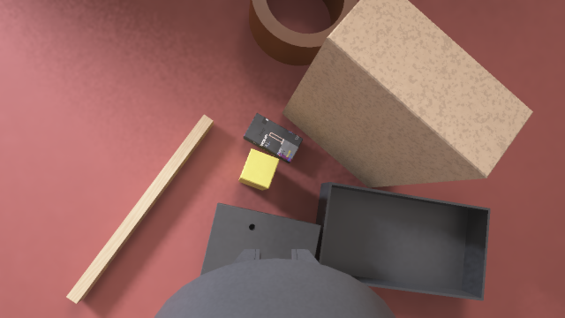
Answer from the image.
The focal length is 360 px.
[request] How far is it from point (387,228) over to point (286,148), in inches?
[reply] 5.3 in
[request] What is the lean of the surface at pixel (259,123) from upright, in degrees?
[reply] 90 deg
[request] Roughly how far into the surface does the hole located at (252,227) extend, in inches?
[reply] 0.4 in
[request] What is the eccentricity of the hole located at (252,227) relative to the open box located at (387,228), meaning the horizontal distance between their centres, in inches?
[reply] 5.9 in
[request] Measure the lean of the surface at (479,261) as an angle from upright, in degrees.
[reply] 1 deg
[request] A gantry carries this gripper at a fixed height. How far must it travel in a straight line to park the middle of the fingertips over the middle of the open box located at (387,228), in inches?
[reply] 5.9 in
